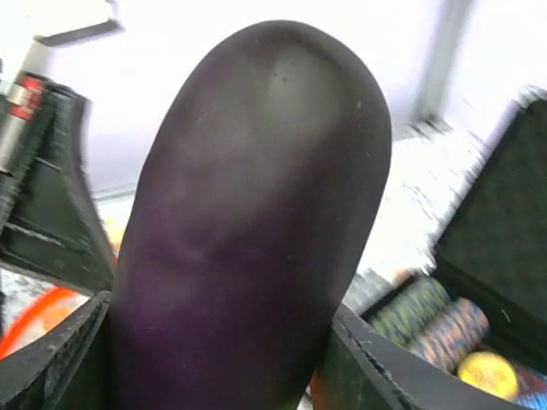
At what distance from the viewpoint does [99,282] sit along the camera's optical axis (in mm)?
304

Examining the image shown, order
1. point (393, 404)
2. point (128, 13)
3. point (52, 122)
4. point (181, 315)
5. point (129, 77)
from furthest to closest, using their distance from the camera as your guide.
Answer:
point (129, 77) > point (128, 13) > point (52, 122) > point (181, 315) > point (393, 404)

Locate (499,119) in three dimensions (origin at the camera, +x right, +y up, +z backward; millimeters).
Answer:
(324, 123, -841)

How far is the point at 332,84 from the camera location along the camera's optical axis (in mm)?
93

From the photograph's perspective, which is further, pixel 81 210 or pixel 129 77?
pixel 129 77

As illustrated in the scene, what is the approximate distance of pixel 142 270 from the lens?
4.00 inches

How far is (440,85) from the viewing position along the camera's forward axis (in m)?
0.924

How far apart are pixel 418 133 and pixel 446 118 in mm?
67

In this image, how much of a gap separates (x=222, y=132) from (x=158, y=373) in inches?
1.95

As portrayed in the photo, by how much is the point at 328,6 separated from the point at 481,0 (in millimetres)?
224

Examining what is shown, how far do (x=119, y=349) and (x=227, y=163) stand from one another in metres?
0.049

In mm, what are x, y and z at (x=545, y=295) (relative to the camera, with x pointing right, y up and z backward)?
(270, -92, -575)

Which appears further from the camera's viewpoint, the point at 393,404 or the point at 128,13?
the point at 128,13

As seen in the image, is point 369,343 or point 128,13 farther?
point 128,13

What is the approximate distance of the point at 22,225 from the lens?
0.936 feet

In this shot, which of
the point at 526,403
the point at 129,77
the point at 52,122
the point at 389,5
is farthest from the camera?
the point at 389,5

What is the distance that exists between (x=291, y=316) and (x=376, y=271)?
0.581 meters

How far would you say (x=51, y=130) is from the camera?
0.905ft

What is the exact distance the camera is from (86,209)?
29.1 cm

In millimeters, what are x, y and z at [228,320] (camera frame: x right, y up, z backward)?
(-8, -21, -99)

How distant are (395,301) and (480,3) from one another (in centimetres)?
48.5

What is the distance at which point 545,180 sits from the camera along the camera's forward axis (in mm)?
571

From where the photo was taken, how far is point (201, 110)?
0.094 m
